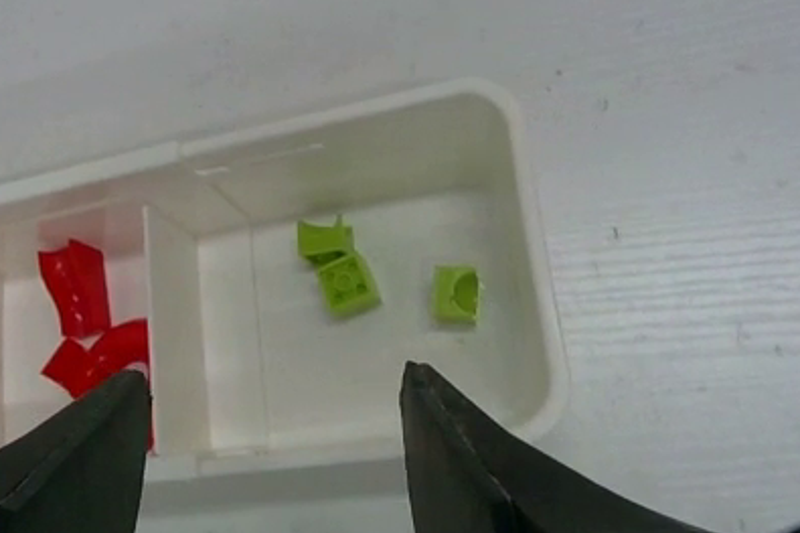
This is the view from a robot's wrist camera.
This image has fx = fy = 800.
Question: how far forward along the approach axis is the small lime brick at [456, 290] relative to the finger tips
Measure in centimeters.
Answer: about 7.8 cm

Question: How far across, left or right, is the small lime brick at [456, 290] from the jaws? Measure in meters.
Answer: right 0.054 m

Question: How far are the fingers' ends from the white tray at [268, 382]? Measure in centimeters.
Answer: about 13.2 cm

